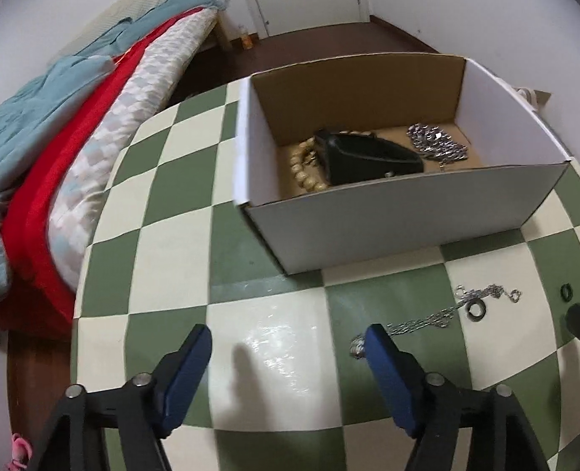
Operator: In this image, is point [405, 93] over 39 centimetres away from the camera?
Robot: No
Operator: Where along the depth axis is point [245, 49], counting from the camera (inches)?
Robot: 63.7 inches
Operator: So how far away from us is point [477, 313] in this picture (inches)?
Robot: 4.7 inches
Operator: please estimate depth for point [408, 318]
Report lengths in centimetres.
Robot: 12.9 centimetres
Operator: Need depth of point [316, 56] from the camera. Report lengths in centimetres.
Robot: 127.5 centimetres
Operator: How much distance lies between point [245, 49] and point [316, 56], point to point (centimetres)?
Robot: 71.6 centimetres
